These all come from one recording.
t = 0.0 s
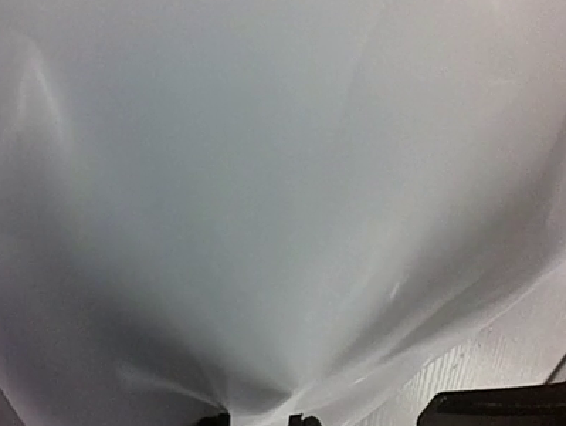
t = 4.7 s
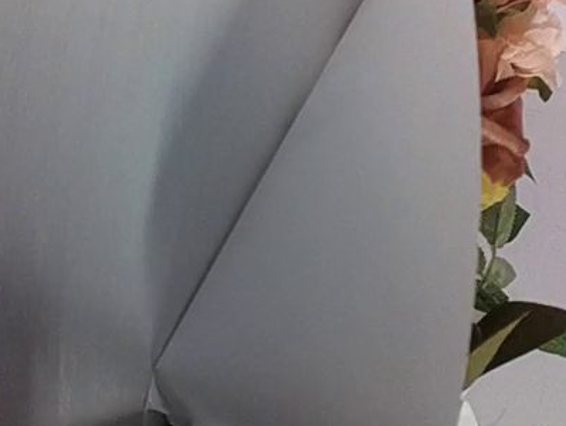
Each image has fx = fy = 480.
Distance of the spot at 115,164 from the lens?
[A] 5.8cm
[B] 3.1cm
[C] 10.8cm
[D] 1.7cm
[A] 5.8cm

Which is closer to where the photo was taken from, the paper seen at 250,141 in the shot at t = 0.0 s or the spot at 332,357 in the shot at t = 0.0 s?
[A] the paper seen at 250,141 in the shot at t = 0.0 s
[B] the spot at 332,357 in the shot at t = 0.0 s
[A] the paper seen at 250,141 in the shot at t = 0.0 s

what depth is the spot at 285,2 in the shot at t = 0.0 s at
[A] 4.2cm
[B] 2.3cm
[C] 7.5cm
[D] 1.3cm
[C] 7.5cm

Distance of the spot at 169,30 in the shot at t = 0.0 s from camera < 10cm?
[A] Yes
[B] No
[A] Yes

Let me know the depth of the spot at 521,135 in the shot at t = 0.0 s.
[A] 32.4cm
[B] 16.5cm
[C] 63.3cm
[B] 16.5cm

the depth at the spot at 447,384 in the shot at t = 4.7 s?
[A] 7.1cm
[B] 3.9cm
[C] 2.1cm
[A] 7.1cm

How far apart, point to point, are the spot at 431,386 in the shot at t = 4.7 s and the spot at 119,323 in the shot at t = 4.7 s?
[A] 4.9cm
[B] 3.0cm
[A] 4.9cm

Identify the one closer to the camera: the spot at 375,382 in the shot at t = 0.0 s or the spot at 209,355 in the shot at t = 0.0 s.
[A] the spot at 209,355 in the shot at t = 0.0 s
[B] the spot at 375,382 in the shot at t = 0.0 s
[A] the spot at 209,355 in the shot at t = 0.0 s

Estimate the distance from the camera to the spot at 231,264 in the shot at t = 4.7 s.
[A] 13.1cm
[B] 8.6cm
[B] 8.6cm

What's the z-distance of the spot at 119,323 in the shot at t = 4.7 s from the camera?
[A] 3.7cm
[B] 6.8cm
[B] 6.8cm

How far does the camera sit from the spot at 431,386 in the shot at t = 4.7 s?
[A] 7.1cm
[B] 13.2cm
[A] 7.1cm

